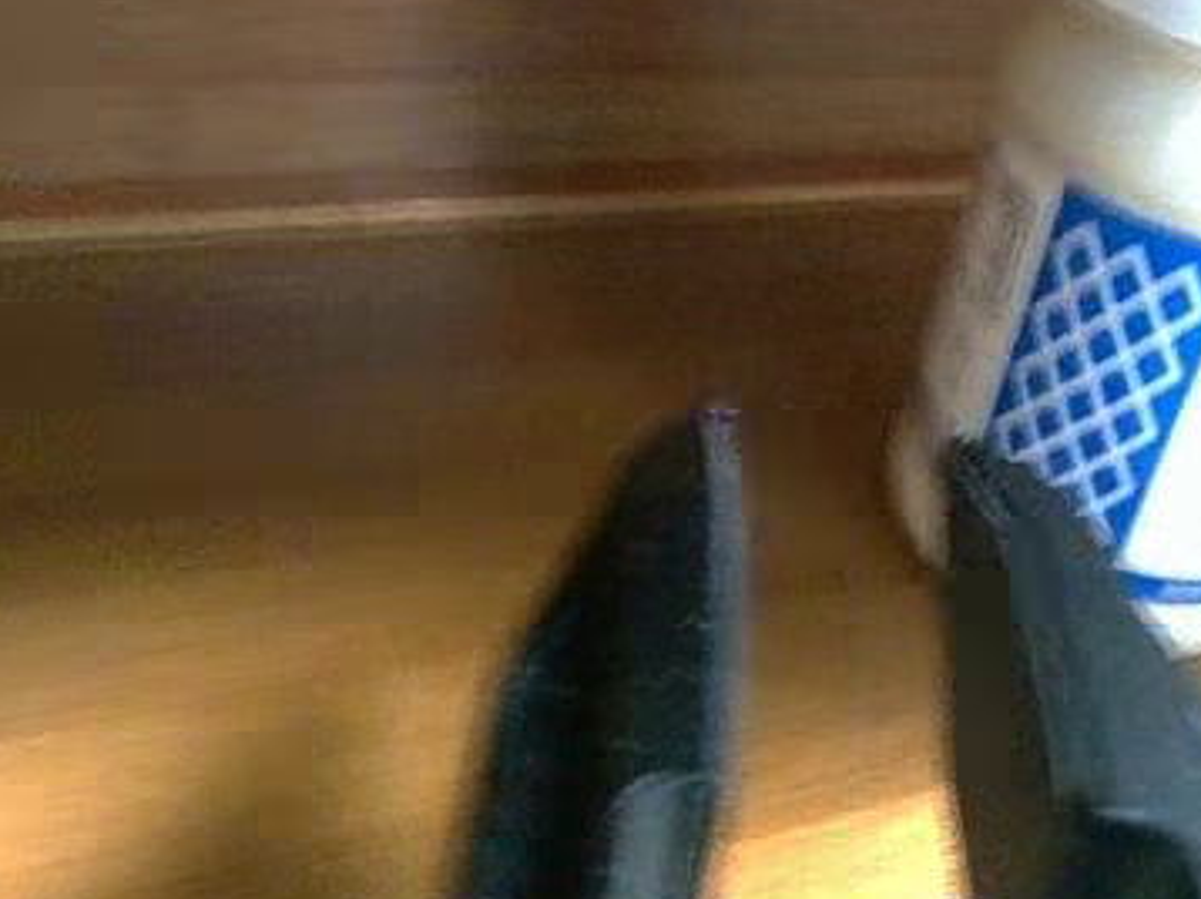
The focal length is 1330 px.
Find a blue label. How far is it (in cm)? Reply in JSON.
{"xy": [1125, 303], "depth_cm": 14.8}
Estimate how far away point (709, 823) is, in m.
0.072
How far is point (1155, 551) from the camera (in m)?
0.160
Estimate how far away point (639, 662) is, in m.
0.079
